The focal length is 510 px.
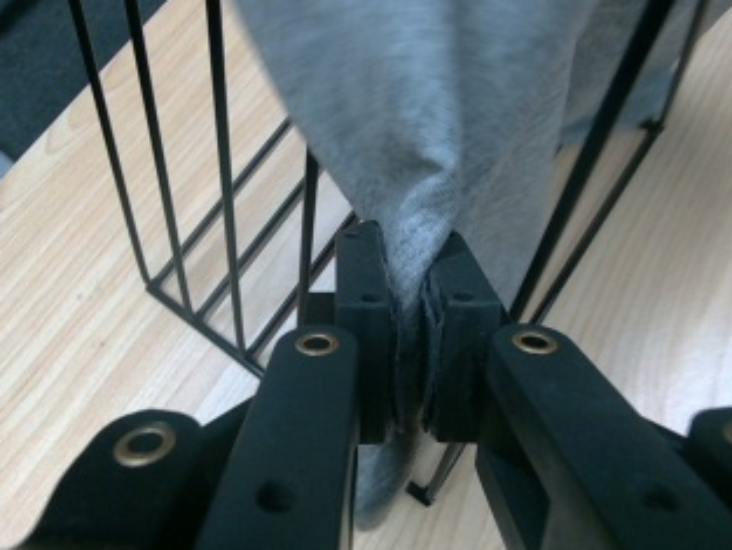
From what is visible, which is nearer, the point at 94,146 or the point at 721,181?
the point at 721,181

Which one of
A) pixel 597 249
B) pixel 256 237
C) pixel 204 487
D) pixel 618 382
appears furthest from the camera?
pixel 256 237

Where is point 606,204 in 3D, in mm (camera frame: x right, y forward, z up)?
(105, 222, 31)

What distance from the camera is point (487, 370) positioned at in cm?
7.9

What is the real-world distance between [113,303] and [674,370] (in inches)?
9.81

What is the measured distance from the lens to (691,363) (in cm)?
19.5

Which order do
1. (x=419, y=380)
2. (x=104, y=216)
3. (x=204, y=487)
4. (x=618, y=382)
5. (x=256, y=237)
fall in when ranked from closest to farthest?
(x=204, y=487) < (x=419, y=380) < (x=618, y=382) < (x=256, y=237) < (x=104, y=216)

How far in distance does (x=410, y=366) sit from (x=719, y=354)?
16.2cm

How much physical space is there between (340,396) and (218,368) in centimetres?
17.4

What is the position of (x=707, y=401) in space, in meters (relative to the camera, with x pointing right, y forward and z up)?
(0.127, 0.189, -0.047)

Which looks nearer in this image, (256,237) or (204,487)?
(204,487)

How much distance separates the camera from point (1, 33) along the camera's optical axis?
1.387 meters

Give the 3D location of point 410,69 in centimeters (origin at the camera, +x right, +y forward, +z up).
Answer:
(0.9, 10.2, 4.2)

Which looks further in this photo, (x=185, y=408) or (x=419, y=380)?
(x=185, y=408)

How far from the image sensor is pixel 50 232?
0.270 m

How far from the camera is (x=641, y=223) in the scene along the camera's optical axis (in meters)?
0.218

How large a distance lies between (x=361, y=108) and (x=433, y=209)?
0.025 meters

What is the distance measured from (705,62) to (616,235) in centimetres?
10.1

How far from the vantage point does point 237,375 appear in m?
0.223

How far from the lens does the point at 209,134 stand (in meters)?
0.276

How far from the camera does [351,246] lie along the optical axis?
10.2 cm

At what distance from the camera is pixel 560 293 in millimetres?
213

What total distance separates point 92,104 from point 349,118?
0.868ft
